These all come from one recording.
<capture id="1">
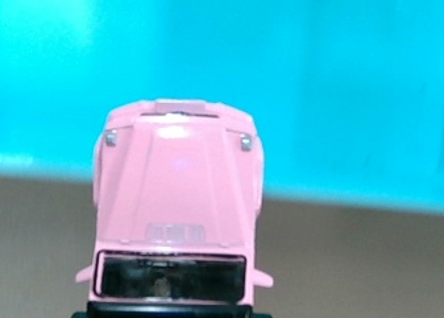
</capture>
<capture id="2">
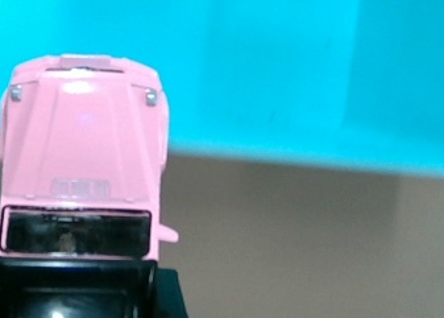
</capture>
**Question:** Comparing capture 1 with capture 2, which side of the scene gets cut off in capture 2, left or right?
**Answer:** left

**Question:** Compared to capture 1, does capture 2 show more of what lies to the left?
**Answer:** no

